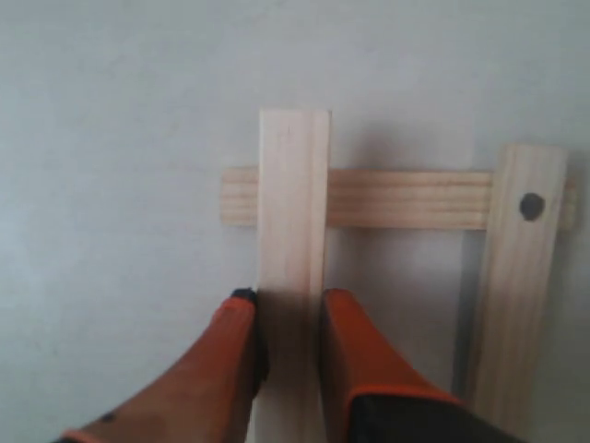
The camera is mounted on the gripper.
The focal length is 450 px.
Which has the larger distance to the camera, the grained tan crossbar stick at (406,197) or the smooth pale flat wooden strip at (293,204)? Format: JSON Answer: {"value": "grained tan crossbar stick"}
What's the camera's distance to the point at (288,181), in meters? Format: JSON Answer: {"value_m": 0.106}
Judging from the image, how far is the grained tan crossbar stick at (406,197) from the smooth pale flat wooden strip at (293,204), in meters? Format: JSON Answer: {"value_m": 0.046}
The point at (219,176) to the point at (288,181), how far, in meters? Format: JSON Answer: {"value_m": 0.044}
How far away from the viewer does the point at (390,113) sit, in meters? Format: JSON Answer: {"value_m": 0.144}
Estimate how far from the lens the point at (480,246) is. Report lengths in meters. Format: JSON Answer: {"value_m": 0.144}
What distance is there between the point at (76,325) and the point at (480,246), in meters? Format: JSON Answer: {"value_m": 0.129}
